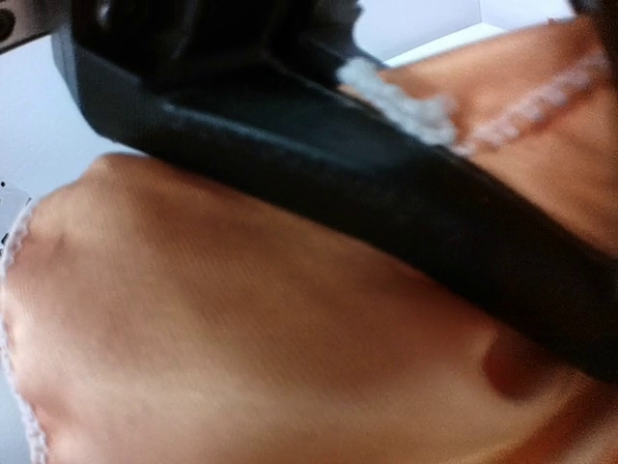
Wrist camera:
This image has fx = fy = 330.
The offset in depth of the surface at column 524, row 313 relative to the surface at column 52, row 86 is -32.5 centimeters.
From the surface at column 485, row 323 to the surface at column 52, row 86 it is 53.8 centimeters.
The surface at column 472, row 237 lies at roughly 2.4 centimeters from the camera.
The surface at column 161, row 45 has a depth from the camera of 2.8 centimeters.
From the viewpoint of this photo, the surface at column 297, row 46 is 3.7 centimeters away.
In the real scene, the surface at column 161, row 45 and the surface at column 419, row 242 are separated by 3.1 centimeters, point to point.
